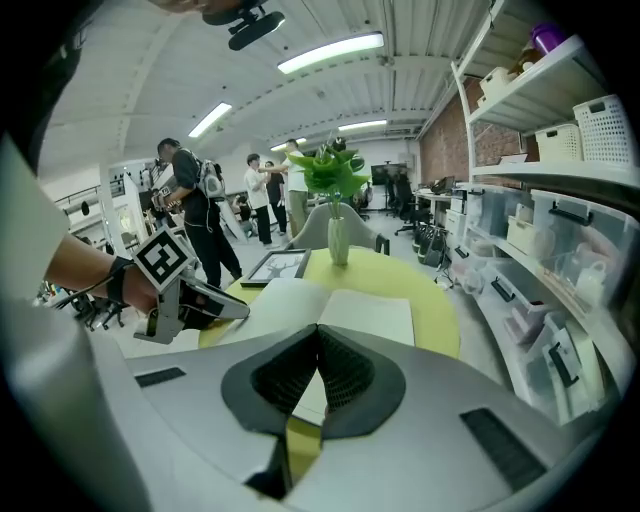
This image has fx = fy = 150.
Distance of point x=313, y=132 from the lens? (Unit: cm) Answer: 362.8 cm.
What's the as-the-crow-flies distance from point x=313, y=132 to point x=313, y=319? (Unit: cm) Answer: 492.1 cm.
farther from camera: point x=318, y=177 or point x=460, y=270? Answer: Point x=460, y=270.
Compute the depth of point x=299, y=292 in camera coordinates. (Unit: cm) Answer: 30.3 cm.
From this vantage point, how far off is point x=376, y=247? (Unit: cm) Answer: 79.7 cm.
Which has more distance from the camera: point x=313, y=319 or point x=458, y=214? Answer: Point x=458, y=214.
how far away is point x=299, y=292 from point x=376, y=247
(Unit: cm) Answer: 61.8 cm.
